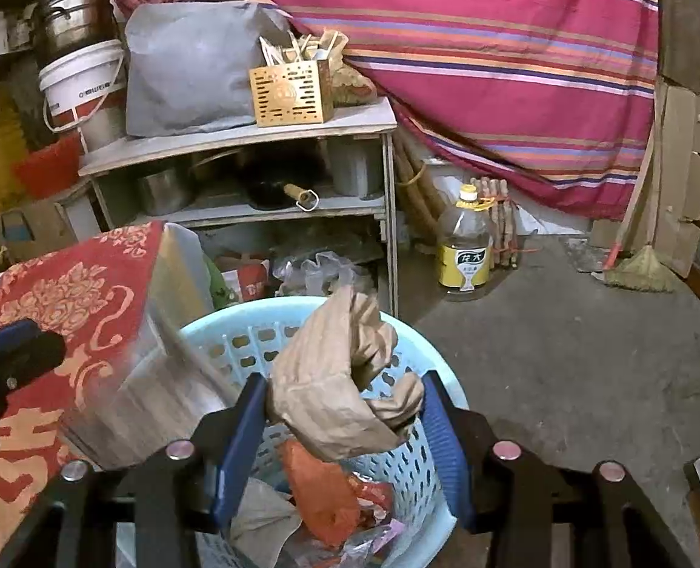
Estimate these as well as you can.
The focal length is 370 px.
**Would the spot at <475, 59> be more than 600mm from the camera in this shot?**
Yes.

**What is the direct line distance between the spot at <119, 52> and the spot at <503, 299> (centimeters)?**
141.1cm.

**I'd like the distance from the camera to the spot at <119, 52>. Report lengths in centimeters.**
81.1cm.

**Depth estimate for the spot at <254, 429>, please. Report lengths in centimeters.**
9.5cm.

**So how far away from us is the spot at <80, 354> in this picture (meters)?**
0.293m.

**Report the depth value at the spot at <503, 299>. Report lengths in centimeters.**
106.7cm.

